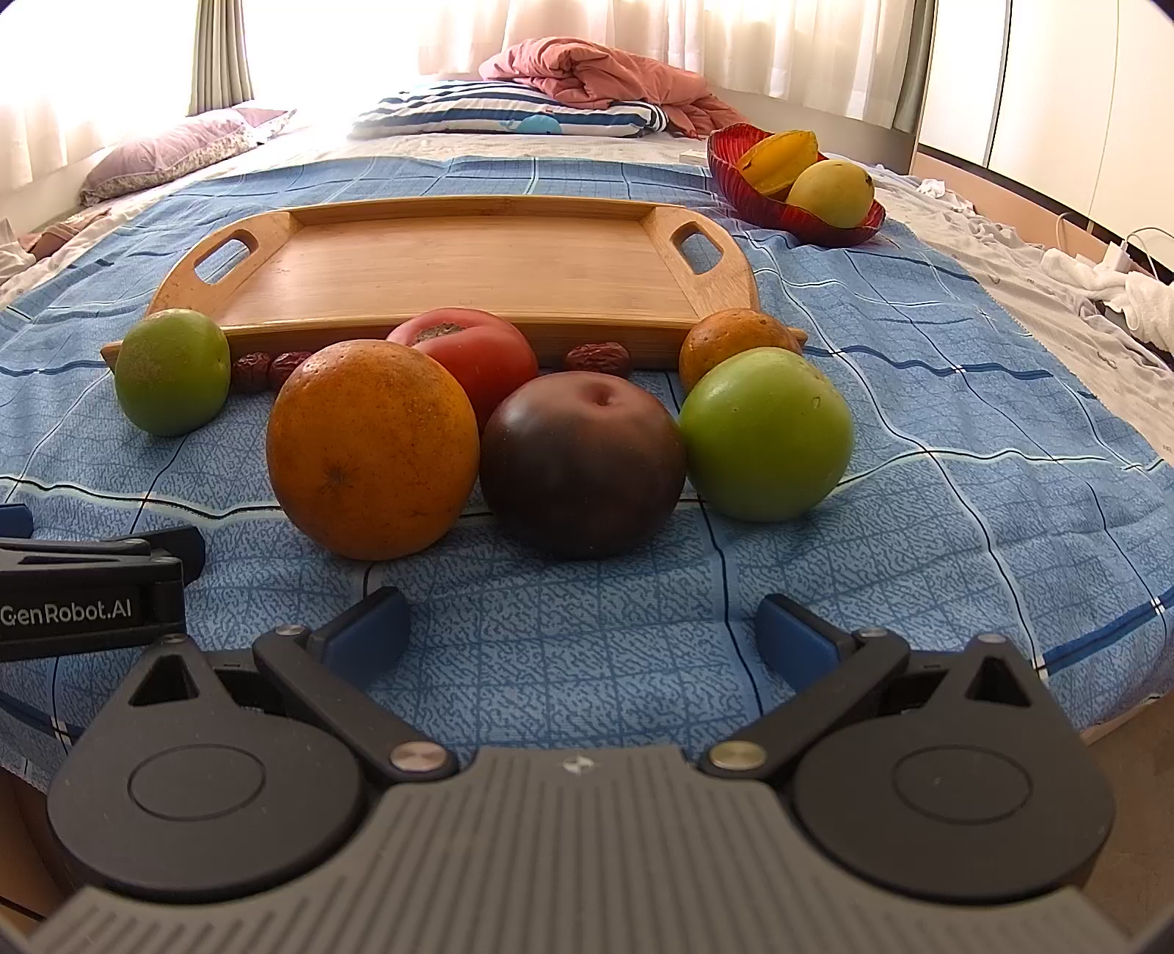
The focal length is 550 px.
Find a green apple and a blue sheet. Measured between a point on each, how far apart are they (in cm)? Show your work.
Green apple: pixel (764, 422), depth ≈ 15.9 cm
Blue sheet: pixel (992, 498), depth ≈ 17.7 cm
Gap in the image plane ≈ 11.5 cm
Depth gap = 17.7 − 15.9 = 1.8 cm
Distance = √(gap in the image plane² + depth gap²) = √(11.5² + 1.8²) = 11.6 cm
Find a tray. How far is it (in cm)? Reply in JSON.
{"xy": [572, 269], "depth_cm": 33.6}
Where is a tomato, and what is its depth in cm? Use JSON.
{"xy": [478, 349], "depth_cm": 19.5}
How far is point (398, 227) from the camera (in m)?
0.398
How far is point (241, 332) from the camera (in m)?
0.216
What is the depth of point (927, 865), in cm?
3.4
